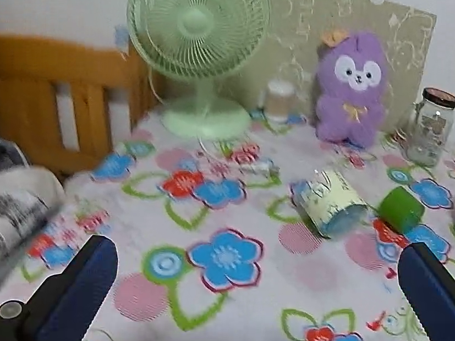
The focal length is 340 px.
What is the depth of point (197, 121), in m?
0.606
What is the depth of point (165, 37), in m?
0.470
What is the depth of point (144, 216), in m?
0.399
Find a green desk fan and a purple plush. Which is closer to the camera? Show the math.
Green desk fan: at (198, 10), depth ≈ 44.8 cm
Purple plush: at (351, 75), depth ≈ 60.7 cm
Comparison: 44.8 < 60.7
Closer: green desk fan
